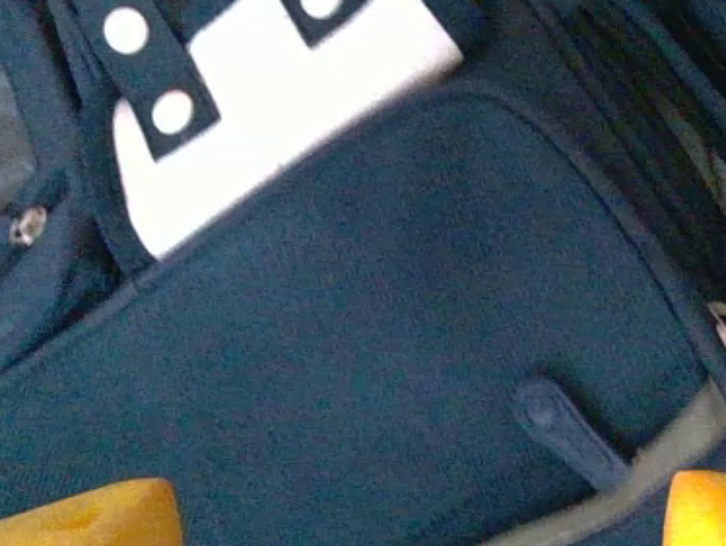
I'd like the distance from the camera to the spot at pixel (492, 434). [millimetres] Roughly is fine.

178

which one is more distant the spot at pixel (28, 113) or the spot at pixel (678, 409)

spot at pixel (28, 113)

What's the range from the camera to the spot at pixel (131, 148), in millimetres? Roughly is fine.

243

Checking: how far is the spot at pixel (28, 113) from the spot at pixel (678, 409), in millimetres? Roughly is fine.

246

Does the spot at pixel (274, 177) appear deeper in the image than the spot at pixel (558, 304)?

Yes

